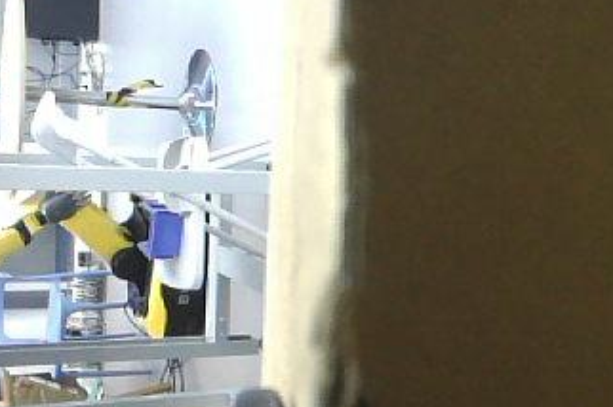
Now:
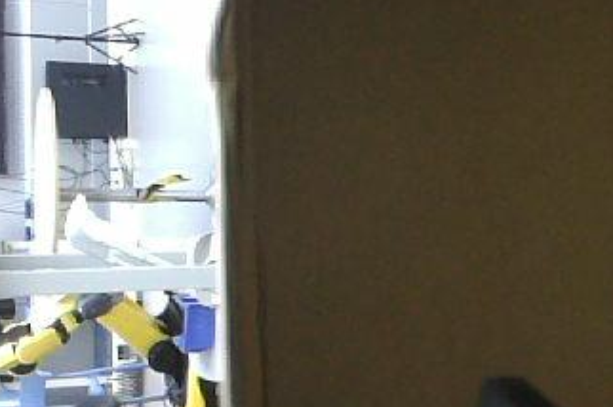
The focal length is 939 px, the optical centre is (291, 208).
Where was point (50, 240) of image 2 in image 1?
[15, 141]
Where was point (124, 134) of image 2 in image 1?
[96, 37]
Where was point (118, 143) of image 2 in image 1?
[89, 46]
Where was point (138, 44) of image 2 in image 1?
out of view
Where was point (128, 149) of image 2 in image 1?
[99, 53]
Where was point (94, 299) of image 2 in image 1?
[58, 201]
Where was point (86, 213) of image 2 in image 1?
[55, 111]
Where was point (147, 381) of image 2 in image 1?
[109, 288]
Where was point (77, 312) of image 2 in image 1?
[40, 214]
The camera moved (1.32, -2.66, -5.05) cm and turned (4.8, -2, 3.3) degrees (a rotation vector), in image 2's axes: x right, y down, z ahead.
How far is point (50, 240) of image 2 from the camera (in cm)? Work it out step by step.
In image 1: (15, 141)
Lens distortion: small
Corrected for the turn = (15, 141) rotated by (-4.8, 2, -3.3) degrees = (50, 235)
Shift in y = 235 − 240 = -5 px, too small to triangulate
Depth by eye ≈ 351.8 cm
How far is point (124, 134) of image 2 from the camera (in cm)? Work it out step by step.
In image 1: (96, 37)
Lens distortion: small
Corrected for the turn = (96, 37) rotated by (-4.8, 2, -3.3) degrees = (125, 128)
Shift in y = 128 − 134 = -6 px, too small to triangulate
Depth by eye ≈ 555.9 cm
